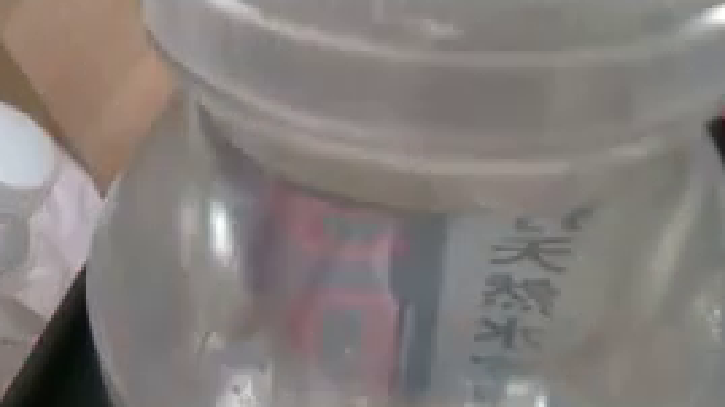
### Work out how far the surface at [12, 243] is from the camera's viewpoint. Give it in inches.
11.8

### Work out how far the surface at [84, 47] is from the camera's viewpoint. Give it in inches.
17.7

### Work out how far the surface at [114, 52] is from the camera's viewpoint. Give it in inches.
17.4

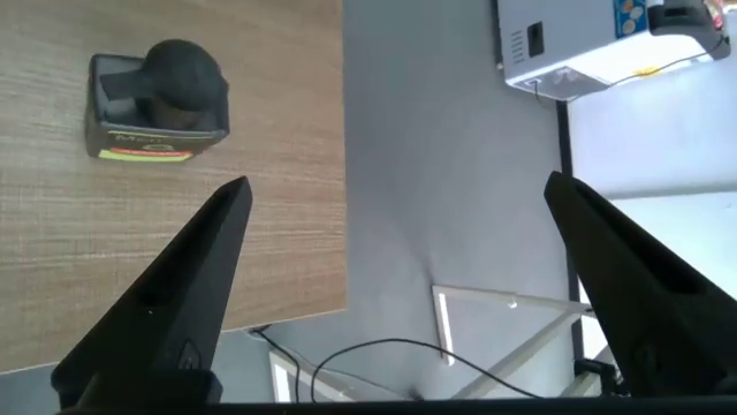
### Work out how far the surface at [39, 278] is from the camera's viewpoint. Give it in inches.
8.6

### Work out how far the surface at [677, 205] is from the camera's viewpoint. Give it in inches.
80.0

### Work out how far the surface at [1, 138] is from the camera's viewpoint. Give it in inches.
8.3

